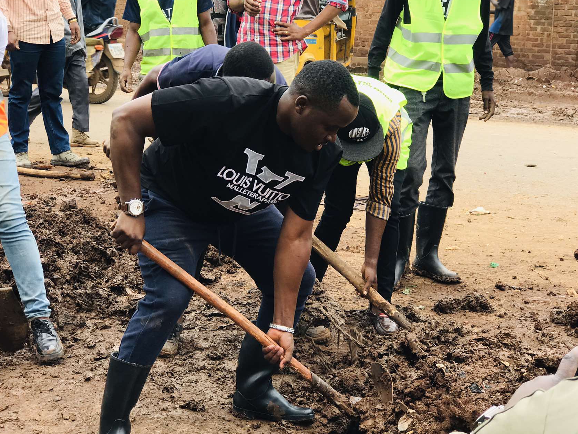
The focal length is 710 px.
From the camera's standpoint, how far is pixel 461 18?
4.73m

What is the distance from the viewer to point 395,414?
10.5 feet

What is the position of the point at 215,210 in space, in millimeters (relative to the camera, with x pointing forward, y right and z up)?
(2882, -298, 25)

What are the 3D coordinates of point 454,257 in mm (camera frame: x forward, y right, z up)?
(5456, 1281, -313)

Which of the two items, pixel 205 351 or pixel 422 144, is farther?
pixel 422 144

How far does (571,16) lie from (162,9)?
441 inches

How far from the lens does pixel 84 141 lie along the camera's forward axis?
792cm

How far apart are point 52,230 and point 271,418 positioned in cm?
249

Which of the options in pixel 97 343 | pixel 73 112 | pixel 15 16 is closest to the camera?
pixel 97 343

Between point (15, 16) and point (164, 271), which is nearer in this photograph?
point (164, 271)

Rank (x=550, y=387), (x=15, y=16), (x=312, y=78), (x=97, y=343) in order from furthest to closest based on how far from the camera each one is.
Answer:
(x=15, y=16), (x=97, y=343), (x=312, y=78), (x=550, y=387)

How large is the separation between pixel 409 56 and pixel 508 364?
221 cm

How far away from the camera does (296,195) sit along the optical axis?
9.42ft

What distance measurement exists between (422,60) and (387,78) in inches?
11.0

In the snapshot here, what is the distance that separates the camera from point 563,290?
190 inches

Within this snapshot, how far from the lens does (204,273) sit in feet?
16.1

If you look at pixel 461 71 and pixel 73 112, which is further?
pixel 73 112

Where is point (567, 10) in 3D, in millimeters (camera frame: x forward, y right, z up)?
(14688, 5841, 4315)

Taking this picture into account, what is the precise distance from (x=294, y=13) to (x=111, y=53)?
4681mm

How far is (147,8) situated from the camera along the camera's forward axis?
246 inches

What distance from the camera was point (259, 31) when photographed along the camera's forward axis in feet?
19.4

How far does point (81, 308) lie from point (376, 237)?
1.83 m

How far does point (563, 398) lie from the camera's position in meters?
1.18
